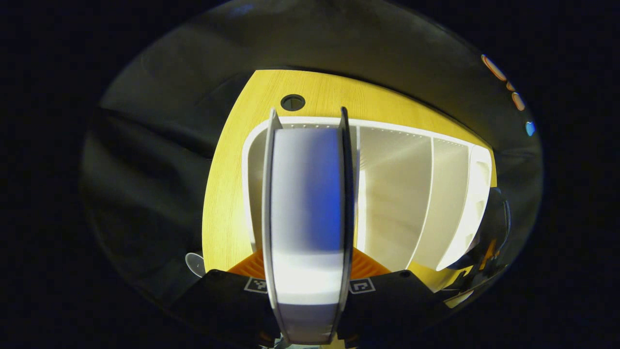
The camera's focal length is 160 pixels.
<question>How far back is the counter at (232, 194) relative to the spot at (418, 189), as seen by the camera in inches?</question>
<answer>5.1</answer>
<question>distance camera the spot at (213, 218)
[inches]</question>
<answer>10.2</answer>
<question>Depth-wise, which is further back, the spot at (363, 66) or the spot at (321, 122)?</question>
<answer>spot at (363, 66)</answer>
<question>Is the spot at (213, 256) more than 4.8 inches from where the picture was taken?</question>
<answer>yes</answer>
